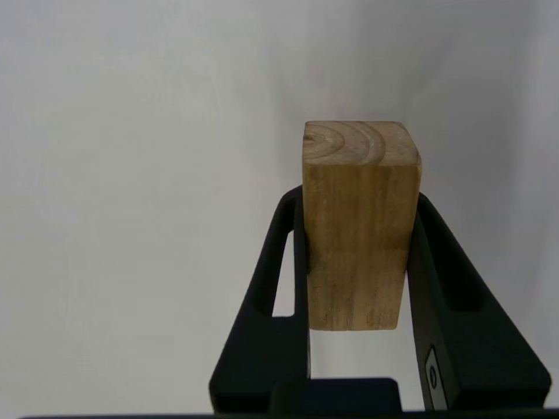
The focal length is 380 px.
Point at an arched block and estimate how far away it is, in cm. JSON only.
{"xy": [358, 220], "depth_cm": 10.5}
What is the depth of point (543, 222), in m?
0.159
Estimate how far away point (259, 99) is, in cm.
14.7
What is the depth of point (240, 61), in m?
0.141
